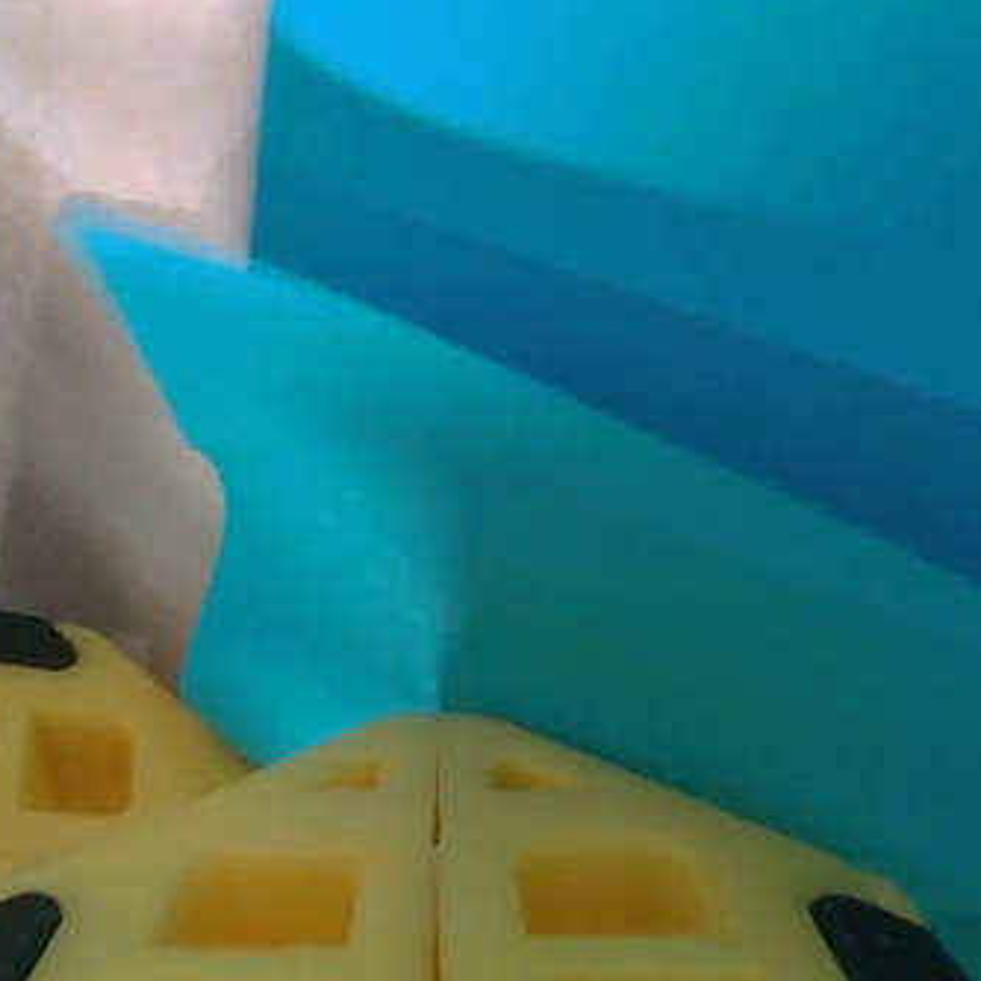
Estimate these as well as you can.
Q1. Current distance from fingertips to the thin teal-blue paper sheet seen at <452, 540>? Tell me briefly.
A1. The separation between the fingertips and the thin teal-blue paper sheet seen at <452, 540> measures 23mm.

